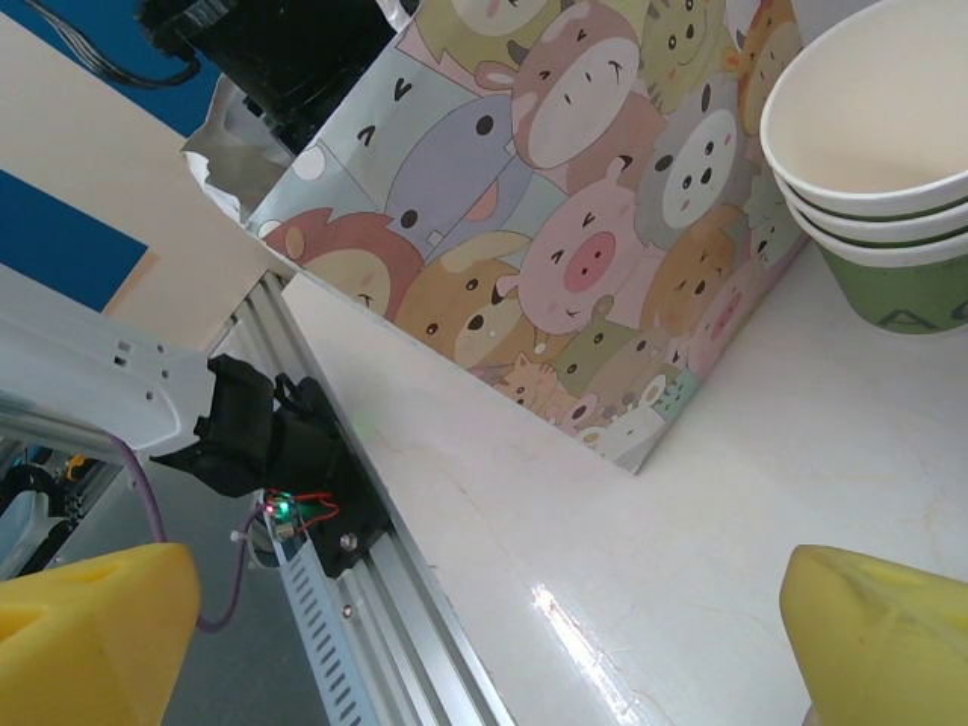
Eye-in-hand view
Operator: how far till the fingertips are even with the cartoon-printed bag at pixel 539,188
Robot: 0.138 metres
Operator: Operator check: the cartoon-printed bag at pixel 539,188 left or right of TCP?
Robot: right
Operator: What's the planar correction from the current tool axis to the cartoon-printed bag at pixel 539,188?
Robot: right 0.017 metres, up 0.035 metres
